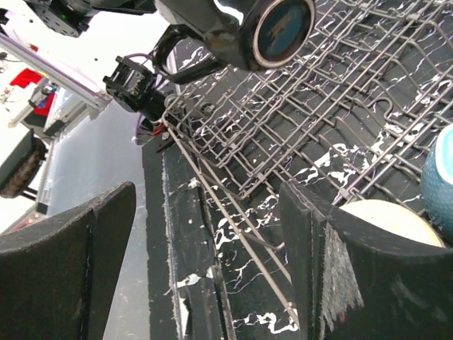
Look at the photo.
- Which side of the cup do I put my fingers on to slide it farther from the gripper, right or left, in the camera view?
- left
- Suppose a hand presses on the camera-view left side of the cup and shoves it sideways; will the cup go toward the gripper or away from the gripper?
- away from the gripper
